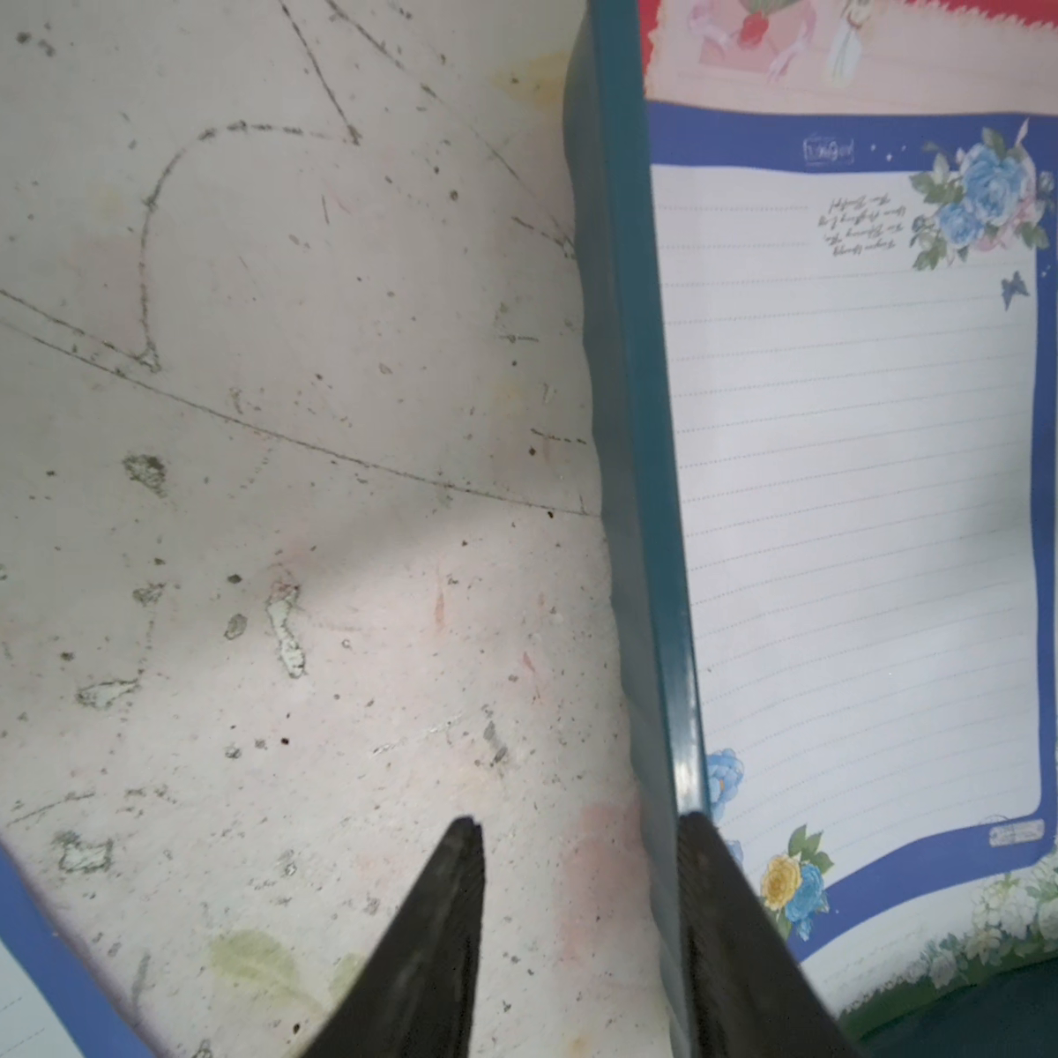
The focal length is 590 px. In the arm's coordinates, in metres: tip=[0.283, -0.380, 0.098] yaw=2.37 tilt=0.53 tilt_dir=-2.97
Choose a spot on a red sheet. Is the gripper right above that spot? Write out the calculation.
Red sheet: pixel (873, 55)
Spot straight below the gripper: (490, 687)
Offset right in the picture ~ 0.105 m
Offset up in the picture ~ 0.168 m
Picture right, in the arm's axes = (cos(yaw), sin(yaw)) = (cos(2.37), sin(2.37)) = (-0.717, 0.697)
Picture up, in the arm's axes = (-sin(yaw), cos(yaw)) = (-0.697, -0.717)
Move = offset right * picture right + offset up * picture up = 0.105 * (-0.717, 0.697) + 0.168 * (-0.697, -0.717) = (-0.192, -0.047) m
Target = tip + move = (0.283, -0.380) + (-0.192, -0.047) = (0.091, -0.427) m
Length of the move = sqrt((-0.192)**2 + (-0.047)**2) = 0.198 m
Lined up (within 0.02 m)? 0.198 >= 0.02, so no
